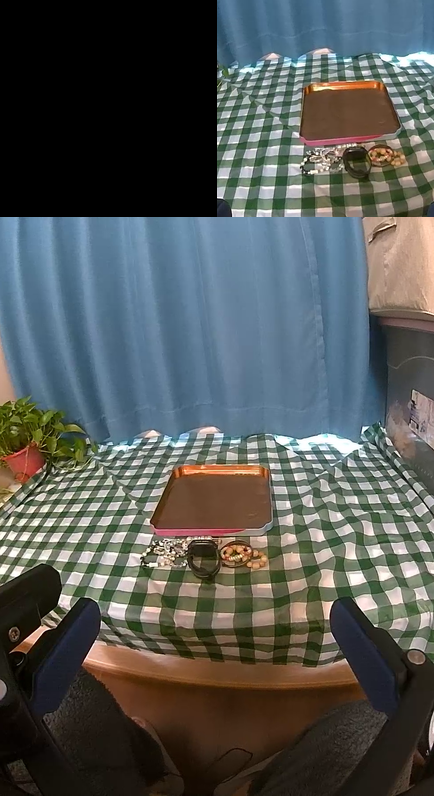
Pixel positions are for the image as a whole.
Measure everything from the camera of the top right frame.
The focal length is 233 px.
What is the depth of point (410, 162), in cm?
49.0
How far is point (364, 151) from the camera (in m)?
0.51
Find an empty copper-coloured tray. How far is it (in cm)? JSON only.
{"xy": [390, 106], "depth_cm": 64.2}
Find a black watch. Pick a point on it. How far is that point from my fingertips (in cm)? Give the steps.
Where the fingertips would meet: at (327, 192), depth: about 13.1 cm
Black watch: at (357, 161), depth: about 50.2 cm
Forward = object depth - fingertip depth = 50.2 - 13.1 = 37.1 cm
Right of the fingertips: about 6.4 cm
Down from the fingertips: about 3.0 cm
Distance = sqrt(forward^2 + right^2 + down^2) = sqrt(37.1^2 + 6.4^2 + 3.0^2) = 37.8 cm
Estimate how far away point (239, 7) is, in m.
0.71
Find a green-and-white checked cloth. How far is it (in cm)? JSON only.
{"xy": [252, 177], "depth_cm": 49.3}
